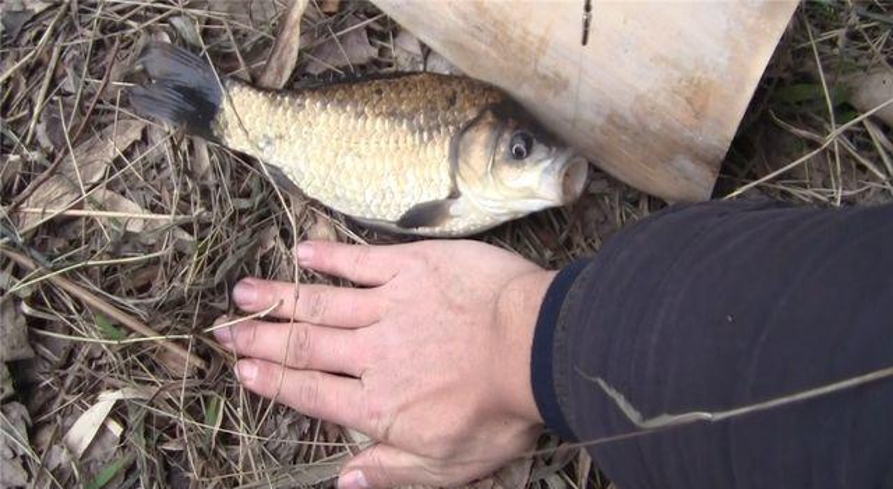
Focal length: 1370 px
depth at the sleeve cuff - 759 mm.
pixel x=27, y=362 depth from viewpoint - 881 mm.
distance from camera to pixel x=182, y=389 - 863 mm.
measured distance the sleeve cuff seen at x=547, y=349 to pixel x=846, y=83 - 274 mm.
